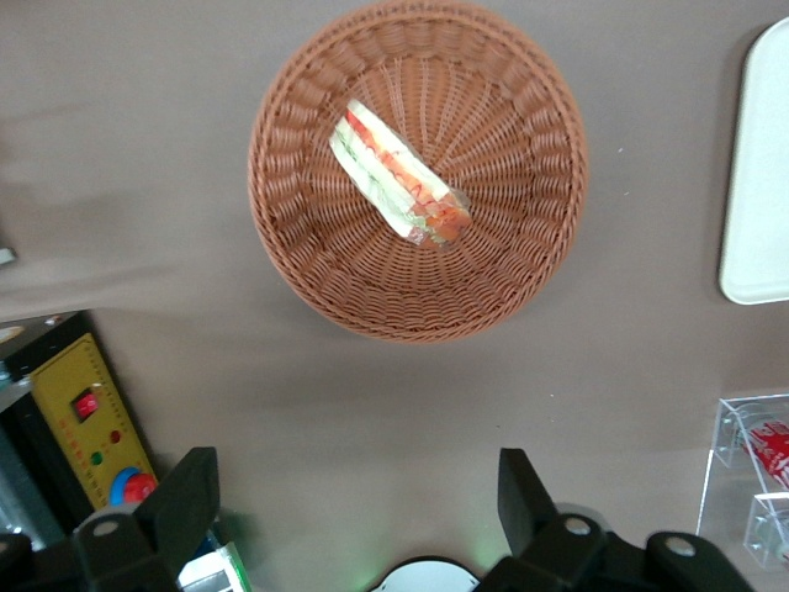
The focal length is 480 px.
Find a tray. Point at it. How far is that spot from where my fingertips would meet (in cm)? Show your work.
Where the fingertips would meet: pixel (362, 455), depth ≈ 16.3 cm
Tray: pixel (757, 172), depth ≈ 45.7 cm
Forward = object depth - fingertip depth = 45.7 - 16.3 = 29.4 cm
Right of the fingertips ≈ 35.8 cm
Down from the fingertips ≈ -17.8 cm
Straight-line distance = sqrt(forward^2 + right^2 + down^2) = sqrt(29.4^2 + 35.8^2 + (-17.8)^2) = 49.6 cm
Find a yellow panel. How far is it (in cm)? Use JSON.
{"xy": [80, 415], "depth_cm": 48.4}
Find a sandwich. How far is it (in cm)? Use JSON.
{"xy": [397, 174], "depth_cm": 36.7}
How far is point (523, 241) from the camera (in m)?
0.465
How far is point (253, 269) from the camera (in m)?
0.504
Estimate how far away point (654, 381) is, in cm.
54.9
